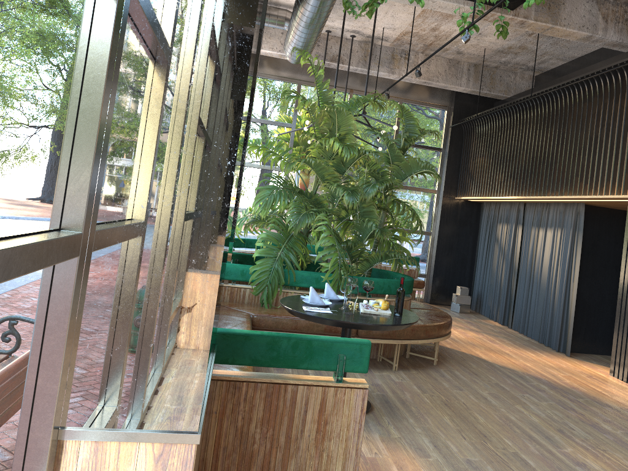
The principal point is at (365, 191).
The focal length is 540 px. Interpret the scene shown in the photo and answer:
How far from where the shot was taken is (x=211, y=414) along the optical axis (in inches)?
103

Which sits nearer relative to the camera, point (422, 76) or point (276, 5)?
point (276, 5)

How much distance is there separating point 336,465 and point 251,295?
293 centimetres

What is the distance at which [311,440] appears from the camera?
2.70 m

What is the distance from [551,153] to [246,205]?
527 cm

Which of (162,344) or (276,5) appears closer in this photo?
(162,344)

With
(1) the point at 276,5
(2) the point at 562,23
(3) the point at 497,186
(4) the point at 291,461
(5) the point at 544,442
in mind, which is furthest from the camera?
(3) the point at 497,186

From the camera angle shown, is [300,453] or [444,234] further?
[444,234]

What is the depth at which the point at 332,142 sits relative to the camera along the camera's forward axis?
19.1 feet

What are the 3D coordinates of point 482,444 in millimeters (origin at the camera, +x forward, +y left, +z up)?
(3827, -821, -1774)

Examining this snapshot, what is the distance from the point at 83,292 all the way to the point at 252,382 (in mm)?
1375

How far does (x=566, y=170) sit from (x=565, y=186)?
0.20 metres

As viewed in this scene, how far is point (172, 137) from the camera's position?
163 centimetres

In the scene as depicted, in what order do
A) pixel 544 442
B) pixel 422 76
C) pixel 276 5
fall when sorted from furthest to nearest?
pixel 422 76 > pixel 276 5 > pixel 544 442

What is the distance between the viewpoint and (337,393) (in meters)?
2.74

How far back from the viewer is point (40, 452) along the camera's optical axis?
1477mm

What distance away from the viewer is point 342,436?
2.74m

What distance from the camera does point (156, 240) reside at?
1613 millimetres

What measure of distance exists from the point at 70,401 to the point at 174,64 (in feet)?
3.34

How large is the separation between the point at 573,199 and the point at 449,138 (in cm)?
388

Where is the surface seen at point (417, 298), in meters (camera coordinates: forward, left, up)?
(9.78, -0.94, -1.91)

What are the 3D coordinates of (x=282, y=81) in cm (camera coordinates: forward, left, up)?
(990, 152, 200)

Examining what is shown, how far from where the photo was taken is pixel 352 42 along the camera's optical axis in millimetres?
9097
